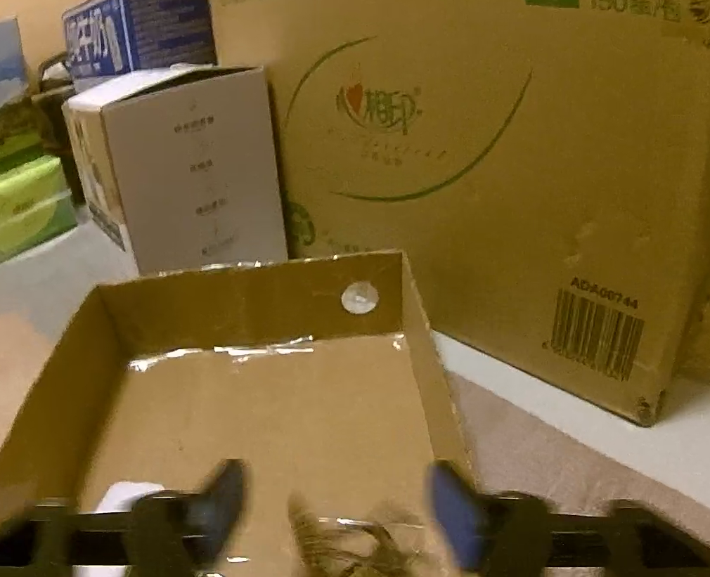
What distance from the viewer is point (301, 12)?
32.6cm

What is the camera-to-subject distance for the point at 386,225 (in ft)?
1.17

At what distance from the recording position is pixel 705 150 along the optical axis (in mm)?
191

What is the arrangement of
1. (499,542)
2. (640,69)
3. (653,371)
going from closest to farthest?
(499,542), (640,69), (653,371)

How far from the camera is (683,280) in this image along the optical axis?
22.4cm

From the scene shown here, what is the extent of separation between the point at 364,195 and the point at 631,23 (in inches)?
8.44

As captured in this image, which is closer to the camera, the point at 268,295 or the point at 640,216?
the point at 640,216

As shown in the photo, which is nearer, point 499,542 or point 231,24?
point 499,542

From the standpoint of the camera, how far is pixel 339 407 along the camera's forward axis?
0.30 meters

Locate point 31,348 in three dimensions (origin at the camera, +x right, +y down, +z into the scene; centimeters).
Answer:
(-27.1, 4.5, 38.0)

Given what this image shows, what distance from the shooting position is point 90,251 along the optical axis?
530 mm

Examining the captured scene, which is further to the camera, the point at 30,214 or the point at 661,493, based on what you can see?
the point at 30,214

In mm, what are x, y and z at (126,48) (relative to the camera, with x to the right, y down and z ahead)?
(-206, -227, 417)

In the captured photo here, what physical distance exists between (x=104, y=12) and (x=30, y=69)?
1.29 meters

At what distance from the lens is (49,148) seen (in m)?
0.59

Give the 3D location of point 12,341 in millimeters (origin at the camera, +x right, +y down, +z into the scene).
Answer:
(-302, 39, 392)

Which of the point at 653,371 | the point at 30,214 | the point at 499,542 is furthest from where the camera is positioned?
the point at 30,214

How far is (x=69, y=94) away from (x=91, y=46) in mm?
147

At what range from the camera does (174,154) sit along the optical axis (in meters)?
0.35

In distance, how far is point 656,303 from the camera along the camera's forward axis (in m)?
0.24

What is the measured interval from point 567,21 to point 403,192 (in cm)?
15.6

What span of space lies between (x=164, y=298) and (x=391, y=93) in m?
0.20

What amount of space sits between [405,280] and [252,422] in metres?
0.13
